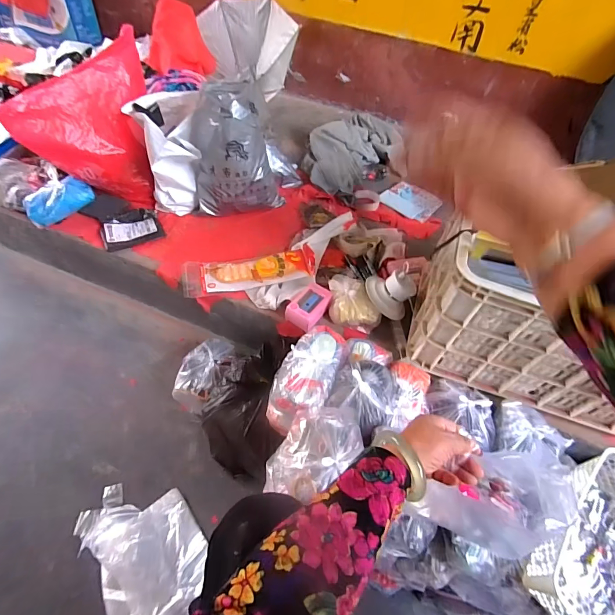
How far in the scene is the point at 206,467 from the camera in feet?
2.79

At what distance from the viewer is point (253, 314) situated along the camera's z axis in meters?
0.93

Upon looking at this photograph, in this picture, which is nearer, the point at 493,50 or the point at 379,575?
the point at 379,575

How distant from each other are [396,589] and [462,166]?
2.550ft

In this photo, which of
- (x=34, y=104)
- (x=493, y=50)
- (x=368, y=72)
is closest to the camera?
(x=34, y=104)

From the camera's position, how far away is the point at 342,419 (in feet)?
2.14

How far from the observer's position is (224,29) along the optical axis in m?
1.66

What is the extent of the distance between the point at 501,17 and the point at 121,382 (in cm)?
170.7

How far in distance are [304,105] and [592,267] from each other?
5.735 feet

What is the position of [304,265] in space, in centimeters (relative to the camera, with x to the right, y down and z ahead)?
(-0.8, -10.9, 98.3)

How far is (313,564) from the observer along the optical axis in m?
0.32

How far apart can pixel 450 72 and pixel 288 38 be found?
2.136 feet

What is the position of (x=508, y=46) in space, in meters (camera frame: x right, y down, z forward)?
(0.732, -0.947, 1.377)

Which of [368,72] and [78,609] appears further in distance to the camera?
[368,72]

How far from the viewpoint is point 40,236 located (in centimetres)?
109.7

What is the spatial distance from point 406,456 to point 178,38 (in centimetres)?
174.3

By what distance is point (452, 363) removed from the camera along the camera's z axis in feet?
2.64

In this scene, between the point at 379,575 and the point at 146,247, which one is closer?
the point at 379,575

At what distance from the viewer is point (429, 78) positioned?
4.948 ft

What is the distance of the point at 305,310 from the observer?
873mm

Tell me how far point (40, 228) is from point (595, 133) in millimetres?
1753

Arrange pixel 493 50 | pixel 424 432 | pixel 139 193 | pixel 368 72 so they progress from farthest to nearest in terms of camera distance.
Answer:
1. pixel 368 72
2. pixel 493 50
3. pixel 139 193
4. pixel 424 432

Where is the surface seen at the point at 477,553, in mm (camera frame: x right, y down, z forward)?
(266, 384, 592)
